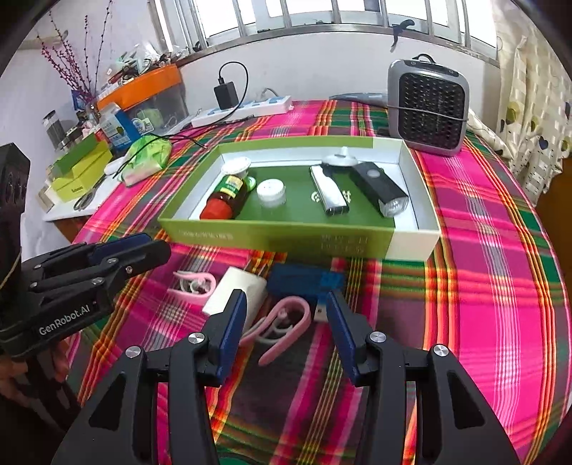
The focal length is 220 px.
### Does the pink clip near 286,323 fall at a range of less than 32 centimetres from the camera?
yes

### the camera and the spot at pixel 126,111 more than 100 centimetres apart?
no

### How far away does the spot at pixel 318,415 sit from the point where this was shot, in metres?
0.098

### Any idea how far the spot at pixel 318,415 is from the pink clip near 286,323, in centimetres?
6.3

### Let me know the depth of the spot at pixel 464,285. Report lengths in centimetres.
12.7

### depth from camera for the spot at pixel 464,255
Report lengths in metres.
0.142

